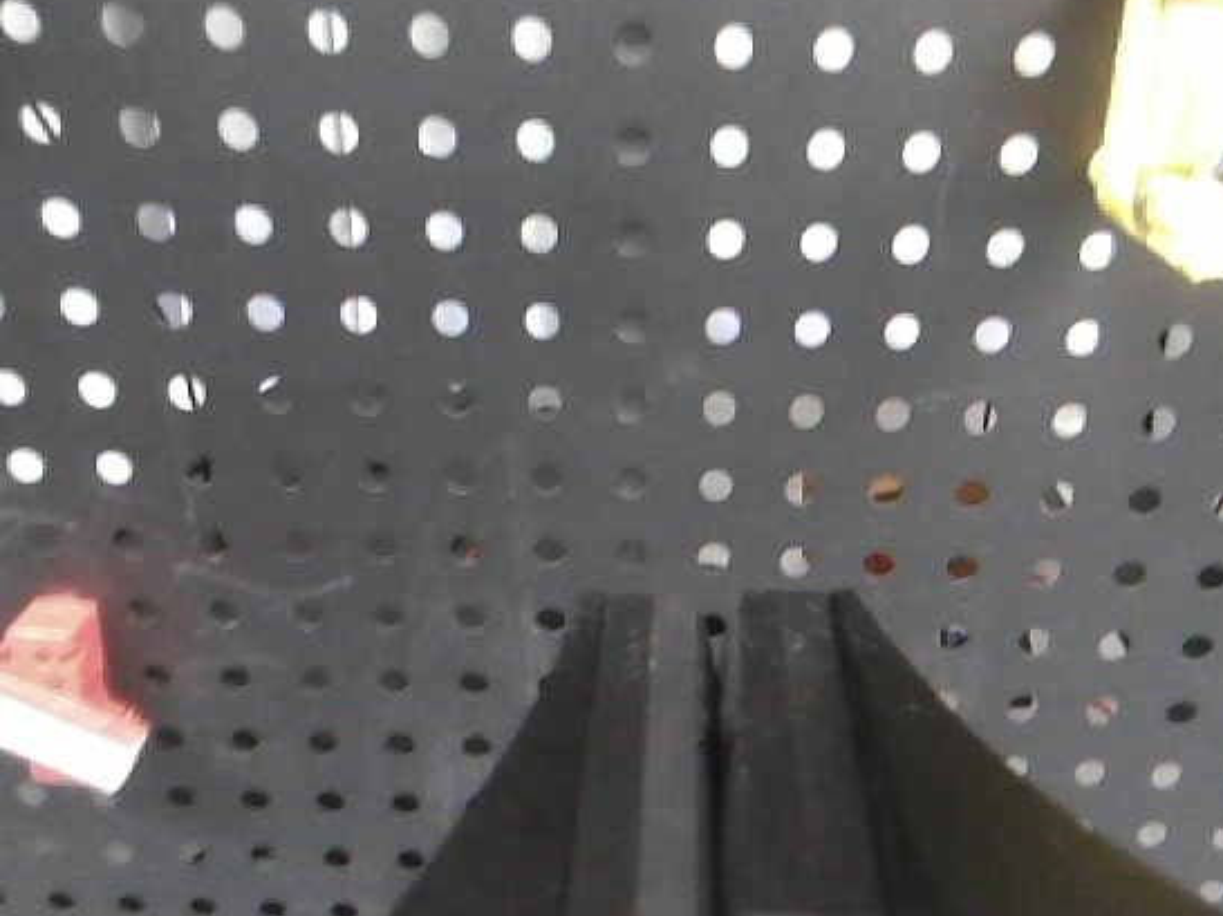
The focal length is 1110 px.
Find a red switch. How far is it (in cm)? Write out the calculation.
Pixel: (61, 688)
Edges: (75, 592), (75, 784)
Size in pixels = 784 - 592 = 192 px
Real size ~ 3.8 cm
Depth = focal length * real size / size in pixels = 1110 * 3.8 / 192 = 22.0 cm
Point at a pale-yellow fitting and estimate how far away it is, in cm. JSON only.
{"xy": [1201, 81], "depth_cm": 15.9}
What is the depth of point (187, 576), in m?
0.22
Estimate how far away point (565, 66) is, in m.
0.18
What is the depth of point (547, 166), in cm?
18.5
